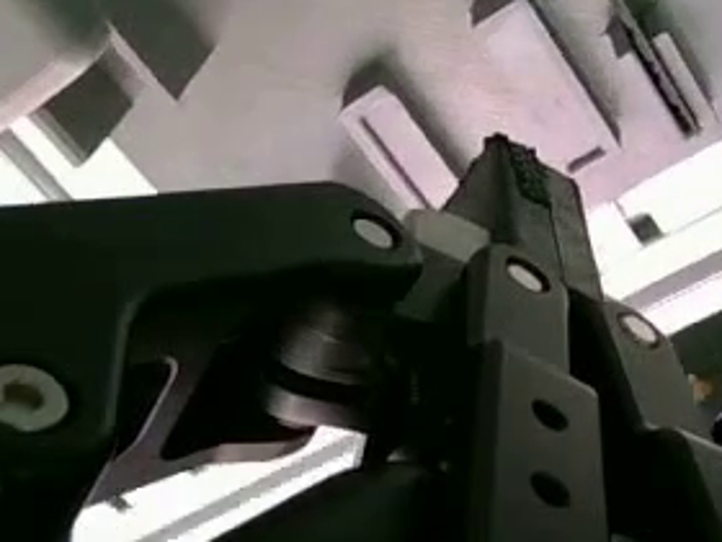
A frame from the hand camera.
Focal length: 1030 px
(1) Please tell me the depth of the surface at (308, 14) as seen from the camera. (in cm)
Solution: Approximately 29.8 centimetres.
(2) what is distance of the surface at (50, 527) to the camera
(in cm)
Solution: Approximately 7.8 centimetres.
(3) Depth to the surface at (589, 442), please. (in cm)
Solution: Approximately 9.4 centimetres.
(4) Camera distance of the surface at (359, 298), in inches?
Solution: Approximately 4.4 inches.
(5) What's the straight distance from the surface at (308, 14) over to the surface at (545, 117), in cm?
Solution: Approximately 7.5 centimetres.
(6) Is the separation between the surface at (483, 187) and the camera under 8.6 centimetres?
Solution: No.
